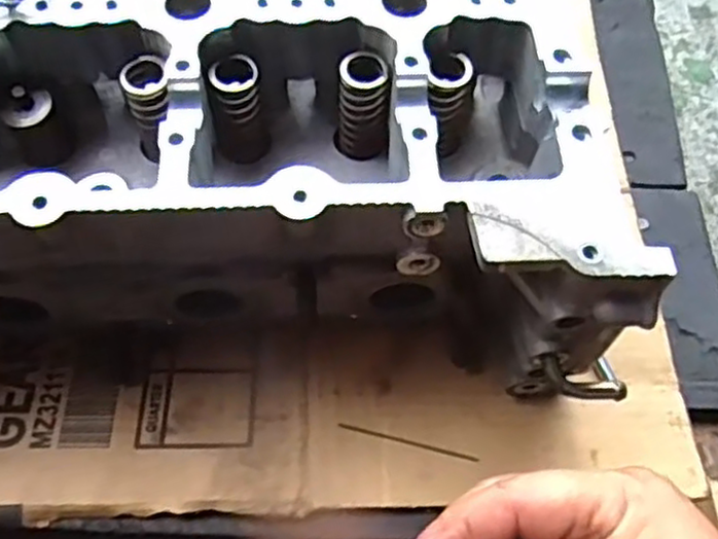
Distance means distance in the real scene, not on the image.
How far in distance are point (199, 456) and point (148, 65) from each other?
186 millimetres

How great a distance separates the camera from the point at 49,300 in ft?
1.16

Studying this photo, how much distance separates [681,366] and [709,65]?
807 mm

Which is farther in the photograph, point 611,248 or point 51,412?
point 51,412

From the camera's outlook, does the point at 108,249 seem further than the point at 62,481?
No

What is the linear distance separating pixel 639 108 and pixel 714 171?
1.887 feet

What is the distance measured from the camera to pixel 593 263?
0.27 m

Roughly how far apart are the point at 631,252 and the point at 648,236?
0.624 feet

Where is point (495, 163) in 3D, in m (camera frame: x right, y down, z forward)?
(0.068, -0.053, 0.368)

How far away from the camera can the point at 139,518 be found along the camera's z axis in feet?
1.15

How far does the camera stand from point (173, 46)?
0.31 m

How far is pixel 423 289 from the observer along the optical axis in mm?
371

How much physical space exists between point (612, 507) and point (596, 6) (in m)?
0.39

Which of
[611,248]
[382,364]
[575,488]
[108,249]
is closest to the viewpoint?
[575,488]

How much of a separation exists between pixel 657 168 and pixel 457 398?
0.21 meters

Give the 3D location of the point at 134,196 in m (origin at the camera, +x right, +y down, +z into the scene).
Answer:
(-0.083, -0.027, 0.275)

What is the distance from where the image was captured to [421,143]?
0.965 feet

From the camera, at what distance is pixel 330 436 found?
36.9 centimetres

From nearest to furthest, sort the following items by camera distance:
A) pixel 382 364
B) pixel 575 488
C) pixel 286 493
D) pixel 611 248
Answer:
pixel 575 488
pixel 611 248
pixel 286 493
pixel 382 364

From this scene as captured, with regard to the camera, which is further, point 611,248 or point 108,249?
point 108,249

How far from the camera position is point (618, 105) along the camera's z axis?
484 millimetres

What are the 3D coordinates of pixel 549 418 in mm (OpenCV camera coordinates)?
(98, 76, 379)

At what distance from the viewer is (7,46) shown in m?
0.32
